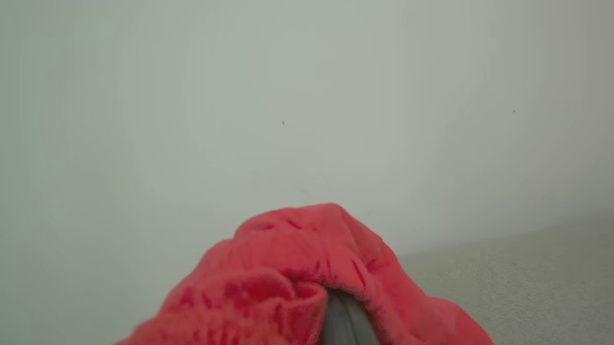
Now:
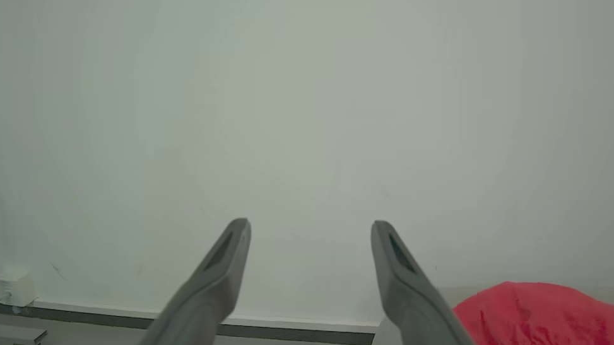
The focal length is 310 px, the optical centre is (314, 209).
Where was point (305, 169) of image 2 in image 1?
[225, 185]
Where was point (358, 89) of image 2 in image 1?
[260, 104]
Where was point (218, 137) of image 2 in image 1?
[133, 168]
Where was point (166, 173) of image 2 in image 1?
[86, 211]
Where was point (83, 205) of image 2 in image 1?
[2, 261]
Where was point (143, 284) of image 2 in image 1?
[82, 329]
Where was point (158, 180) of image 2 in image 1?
[78, 220]
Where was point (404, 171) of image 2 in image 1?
[316, 171]
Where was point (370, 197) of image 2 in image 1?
[291, 200]
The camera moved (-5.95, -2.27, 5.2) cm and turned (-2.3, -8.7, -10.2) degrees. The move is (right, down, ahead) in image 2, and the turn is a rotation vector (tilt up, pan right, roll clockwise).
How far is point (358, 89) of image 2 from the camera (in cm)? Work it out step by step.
Match in image 1: (260, 104)
Lens distortion: small
Without the rotation = (260, 104) rotated by (2.3, 8.7, 10.2) degrees = (327, 87)
Disparity in x = 327 - 358 = -31 px
Pixels from centre = 327 - 314 = 13 px
Depth = (focal length * move right - pixels from centre * move ahead) / disparity = (310 * (-5.95) - 13 * 5.2) / (-31) = (-1844.5 - 67.6) / (-31) = -1912.1 / (-31) = 61.7 cm
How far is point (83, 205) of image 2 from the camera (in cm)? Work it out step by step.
Match in image 1: (2, 261)
Lens distortion: too large to triangulate
Estimated depth ≈ 77.8 cm
